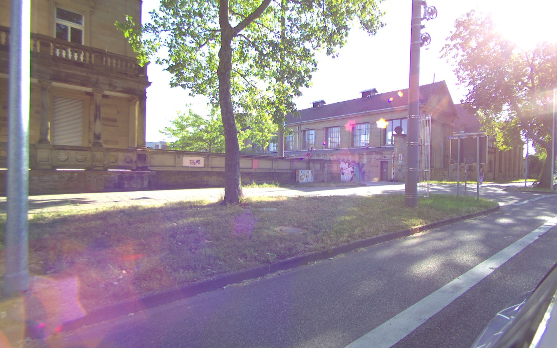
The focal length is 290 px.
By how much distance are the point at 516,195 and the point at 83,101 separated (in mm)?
23252

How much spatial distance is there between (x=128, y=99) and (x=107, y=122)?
146 centimetres

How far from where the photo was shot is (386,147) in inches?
1197

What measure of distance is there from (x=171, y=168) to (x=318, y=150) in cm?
2529

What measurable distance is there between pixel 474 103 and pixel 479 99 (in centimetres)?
100

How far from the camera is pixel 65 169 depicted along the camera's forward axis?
35.9ft

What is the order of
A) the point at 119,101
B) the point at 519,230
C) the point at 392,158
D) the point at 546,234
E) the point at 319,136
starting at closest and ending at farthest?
the point at 546,234
the point at 519,230
the point at 119,101
the point at 392,158
the point at 319,136

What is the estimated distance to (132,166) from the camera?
40.6ft

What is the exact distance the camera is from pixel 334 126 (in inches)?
1555

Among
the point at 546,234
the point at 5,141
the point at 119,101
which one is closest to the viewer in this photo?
the point at 546,234

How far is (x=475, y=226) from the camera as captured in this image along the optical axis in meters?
7.86

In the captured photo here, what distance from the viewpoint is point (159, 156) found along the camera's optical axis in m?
13.3

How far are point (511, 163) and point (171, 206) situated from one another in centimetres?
6788

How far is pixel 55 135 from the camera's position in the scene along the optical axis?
40.3ft

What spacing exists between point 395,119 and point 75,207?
128 ft

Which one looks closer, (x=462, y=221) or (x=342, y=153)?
(x=462, y=221)

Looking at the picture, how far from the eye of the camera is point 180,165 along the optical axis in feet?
45.6

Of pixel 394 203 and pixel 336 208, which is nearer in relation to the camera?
pixel 336 208

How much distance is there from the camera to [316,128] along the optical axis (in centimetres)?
4149

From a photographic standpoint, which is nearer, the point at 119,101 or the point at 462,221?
the point at 462,221

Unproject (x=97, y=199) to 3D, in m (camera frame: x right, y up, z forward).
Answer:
(-5.73, -0.89, 9.32)

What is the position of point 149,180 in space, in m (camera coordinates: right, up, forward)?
(-5.64, -0.41, 12.92)

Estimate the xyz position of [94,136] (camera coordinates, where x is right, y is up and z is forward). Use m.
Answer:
(-7.21, 1.33, 11.49)
